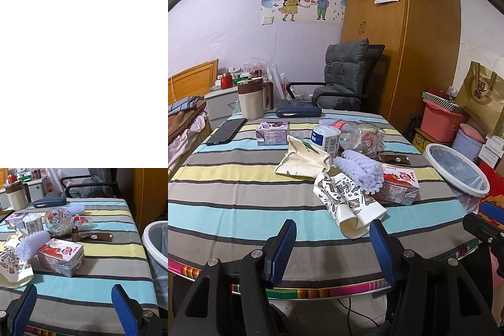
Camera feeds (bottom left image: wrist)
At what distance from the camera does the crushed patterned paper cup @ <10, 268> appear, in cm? 21.8 centimeters
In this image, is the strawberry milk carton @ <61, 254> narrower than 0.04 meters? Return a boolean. false
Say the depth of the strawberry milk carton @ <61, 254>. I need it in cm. 22.0 centimeters
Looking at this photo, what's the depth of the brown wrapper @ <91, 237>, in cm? 29.7 centimeters
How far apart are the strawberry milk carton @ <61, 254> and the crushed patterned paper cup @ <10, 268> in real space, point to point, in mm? 93 millimeters
